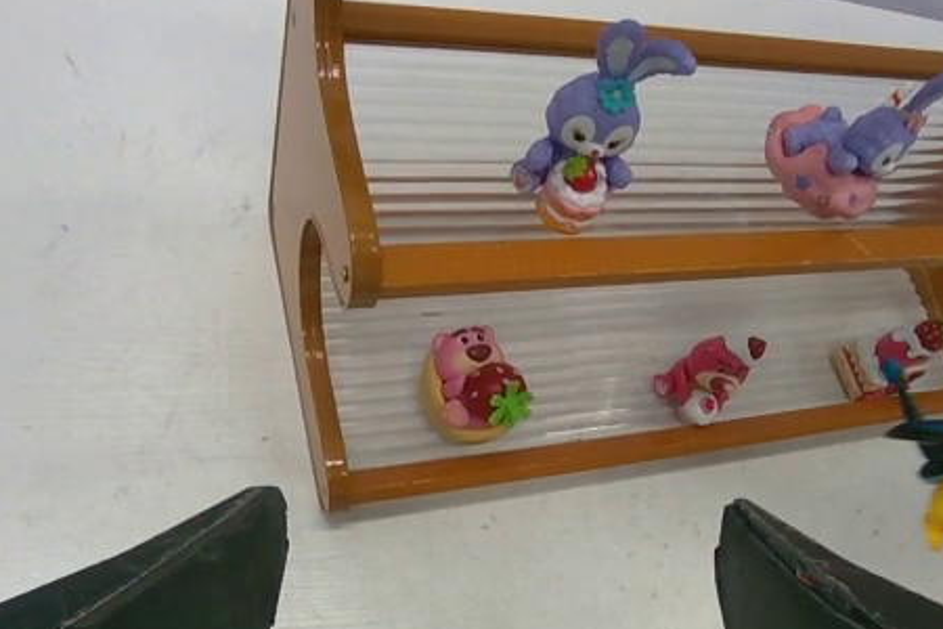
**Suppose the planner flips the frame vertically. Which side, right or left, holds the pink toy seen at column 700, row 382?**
right

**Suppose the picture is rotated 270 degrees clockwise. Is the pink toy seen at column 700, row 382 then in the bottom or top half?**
top

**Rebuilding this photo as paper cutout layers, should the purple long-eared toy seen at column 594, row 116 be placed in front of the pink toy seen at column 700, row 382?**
yes

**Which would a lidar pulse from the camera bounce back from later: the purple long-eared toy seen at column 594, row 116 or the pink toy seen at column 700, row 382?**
the pink toy

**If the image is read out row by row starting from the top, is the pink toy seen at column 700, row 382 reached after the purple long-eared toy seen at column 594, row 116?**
yes

